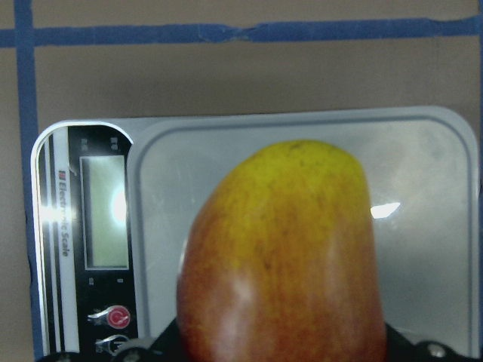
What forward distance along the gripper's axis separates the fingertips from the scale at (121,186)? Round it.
~0.01 m.

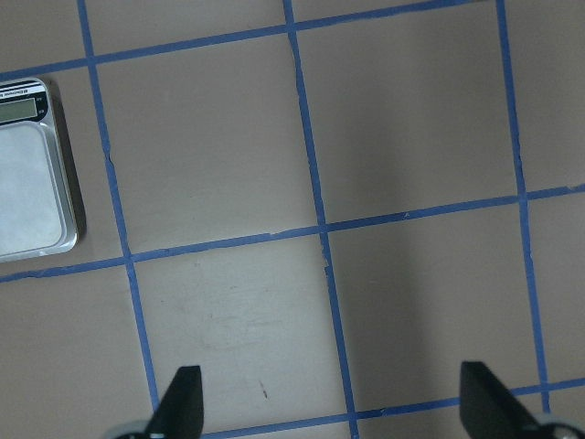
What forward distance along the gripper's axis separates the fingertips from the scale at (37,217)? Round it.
~0.32 m.

